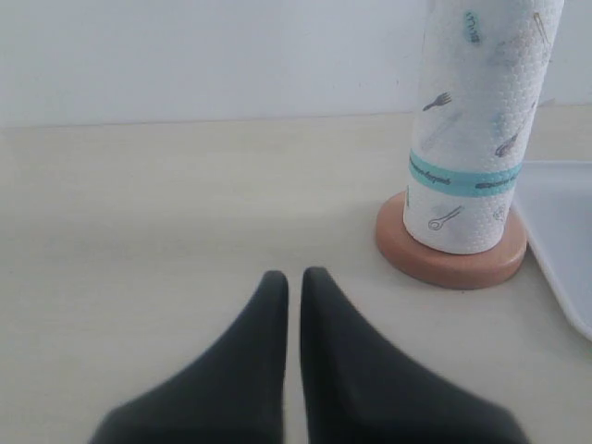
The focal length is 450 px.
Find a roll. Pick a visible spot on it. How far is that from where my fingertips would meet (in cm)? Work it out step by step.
Where the fingertips would meet: at (300, 322), depth ≈ 12.0 cm
Roll: at (487, 48), depth ≈ 27.2 cm
Forward = object depth - fingertip depth = 27.2 - 12.0 = 15.2 cm
Right of the fingertips ≈ 11.3 cm
Down from the fingertips ≈ -12.2 cm
Total distance = sqrt(forward^2 + right^2 + down^2) = sqrt(15.2^2 + 11.3^2 + (-12.2)^2) = 22.5 cm
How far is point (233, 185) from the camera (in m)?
0.52
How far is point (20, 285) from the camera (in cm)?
39.0
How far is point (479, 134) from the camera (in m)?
0.30
